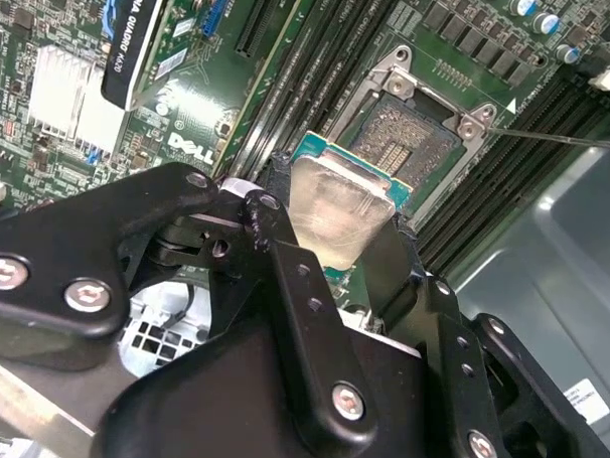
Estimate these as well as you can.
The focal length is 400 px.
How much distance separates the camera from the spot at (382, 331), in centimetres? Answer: 12.2cm
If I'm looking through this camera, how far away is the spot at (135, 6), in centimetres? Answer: 12.3cm
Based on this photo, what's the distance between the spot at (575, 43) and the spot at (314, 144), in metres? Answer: 0.148m
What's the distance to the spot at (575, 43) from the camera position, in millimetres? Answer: 187mm
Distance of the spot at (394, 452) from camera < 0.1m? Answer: yes
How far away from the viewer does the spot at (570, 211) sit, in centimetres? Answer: 21.7cm
